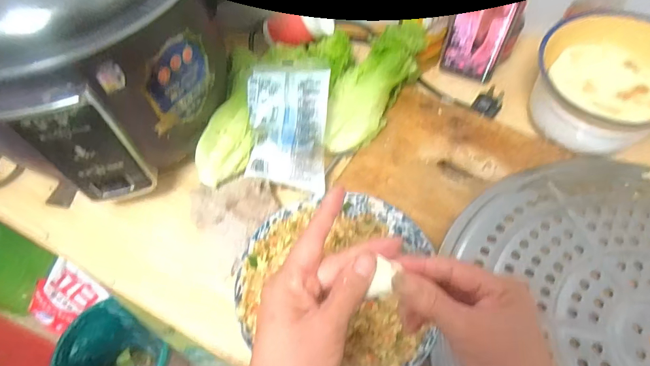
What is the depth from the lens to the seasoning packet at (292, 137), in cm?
50.8
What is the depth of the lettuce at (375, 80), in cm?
54.9
